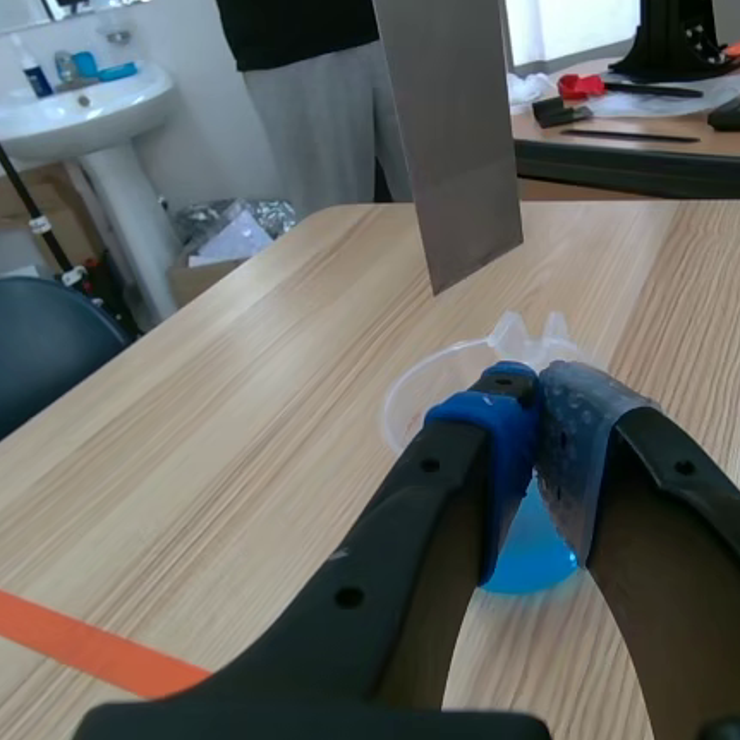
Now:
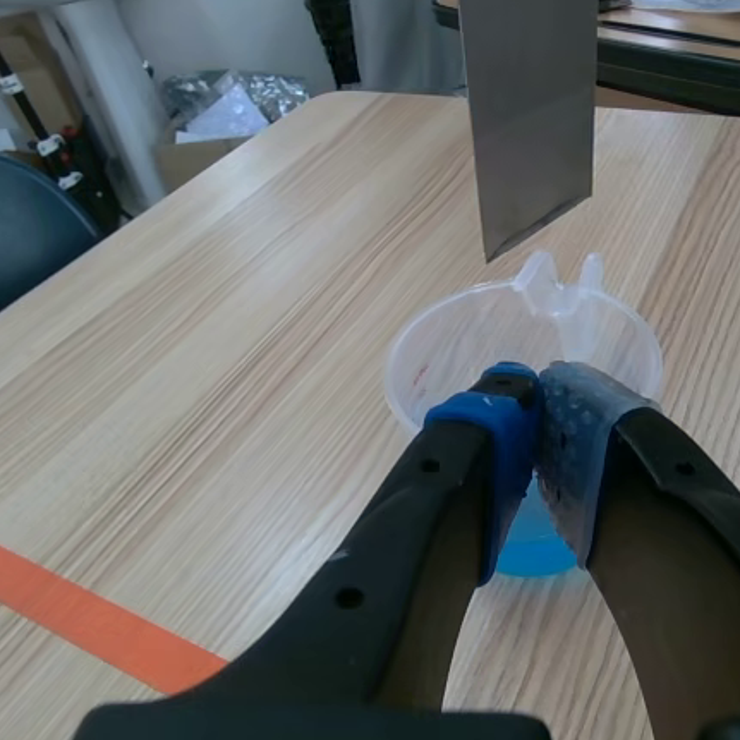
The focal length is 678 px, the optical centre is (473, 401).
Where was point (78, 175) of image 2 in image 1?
[99, 301]
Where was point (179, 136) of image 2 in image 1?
[192, 260]
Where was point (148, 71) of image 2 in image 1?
[163, 205]
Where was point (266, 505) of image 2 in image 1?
[284, 555]
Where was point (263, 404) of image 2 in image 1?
[278, 471]
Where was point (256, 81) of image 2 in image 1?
[262, 207]
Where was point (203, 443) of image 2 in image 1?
[226, 508]
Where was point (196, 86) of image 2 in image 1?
[207, 215]
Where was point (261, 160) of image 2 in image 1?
[270, 268]
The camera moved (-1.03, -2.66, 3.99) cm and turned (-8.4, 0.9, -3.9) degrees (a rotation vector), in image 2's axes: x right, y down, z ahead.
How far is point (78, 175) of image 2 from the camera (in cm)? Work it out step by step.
Same point in image 1: (99, 301)
Lens distortion: small
Without the rotation = (99, 301) rotated by (8.4, -0.9, 3.9) degrees = (83, 168)
Parallax in y = 168 − 175 = -7 px, too small to triangulate
Estimated depth ≈ 188.2 cm
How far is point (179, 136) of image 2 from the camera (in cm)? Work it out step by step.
Same point in image 1: (192, 260)
Lens distortion: small
Without the rotation = (192, 260) rotated by (8.4, -0.9, 3.9) degrees = (181, 130)
Parallax in y = 130 − 136 = -6 px, too small to triangulate
Estimated depth ≈ 199.6 cm
